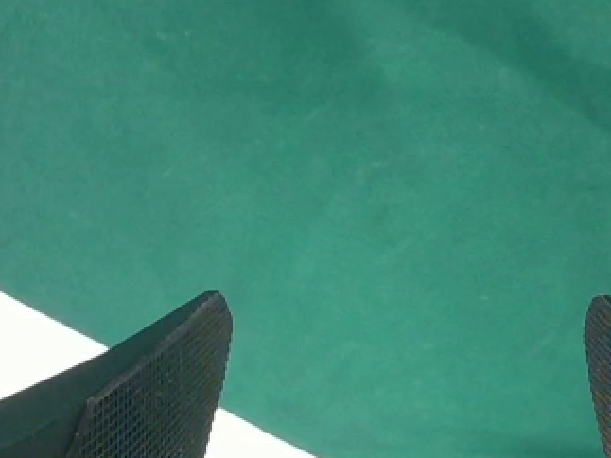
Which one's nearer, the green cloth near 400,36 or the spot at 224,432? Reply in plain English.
The nearer one is the green cloth near 400,36.
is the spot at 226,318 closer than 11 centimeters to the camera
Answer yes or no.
No
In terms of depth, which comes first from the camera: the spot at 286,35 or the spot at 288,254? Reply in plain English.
Closer: the spot at 286,35
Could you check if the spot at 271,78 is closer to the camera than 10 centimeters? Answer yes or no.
No
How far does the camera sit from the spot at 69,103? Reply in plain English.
That's 22.5 centimeters.
